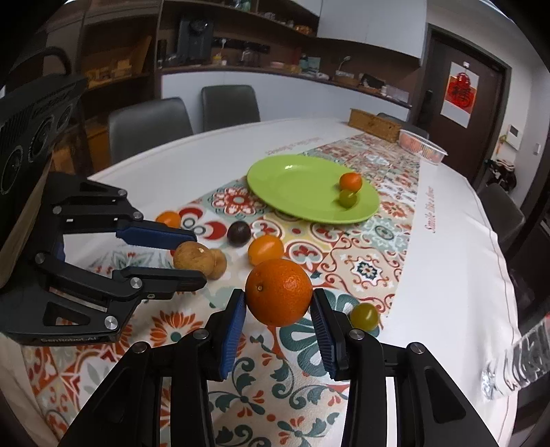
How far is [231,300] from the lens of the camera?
10.7 cm

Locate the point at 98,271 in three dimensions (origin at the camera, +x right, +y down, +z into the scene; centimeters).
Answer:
(-20.7, 4.0, 17.7)

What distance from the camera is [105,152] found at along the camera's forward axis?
683mm

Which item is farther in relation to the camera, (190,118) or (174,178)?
(190,118)

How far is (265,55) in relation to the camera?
4.708 ft

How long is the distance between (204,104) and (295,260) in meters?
1.046

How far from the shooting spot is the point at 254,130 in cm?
61.6

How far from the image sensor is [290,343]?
15.9 centimetres

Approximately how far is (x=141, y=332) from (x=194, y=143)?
490 mm

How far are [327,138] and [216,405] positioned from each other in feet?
2.409

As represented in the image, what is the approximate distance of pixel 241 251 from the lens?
230 millimetres

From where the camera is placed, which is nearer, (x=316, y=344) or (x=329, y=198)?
(x=316, y=344)

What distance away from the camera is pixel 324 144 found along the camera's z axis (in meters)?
0.581

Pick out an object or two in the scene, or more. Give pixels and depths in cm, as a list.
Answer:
- plate [292,182]: 35.1 cm
- red-orange fruit [351,181]: 32.7 cm
- tablecloth [447,248]: 28.3 cm

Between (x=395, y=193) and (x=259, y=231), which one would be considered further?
(x=395, y=193)

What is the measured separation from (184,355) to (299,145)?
21.97 inches

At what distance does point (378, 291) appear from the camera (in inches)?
8.18

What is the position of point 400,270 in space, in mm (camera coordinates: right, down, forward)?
(154, 43, 233)
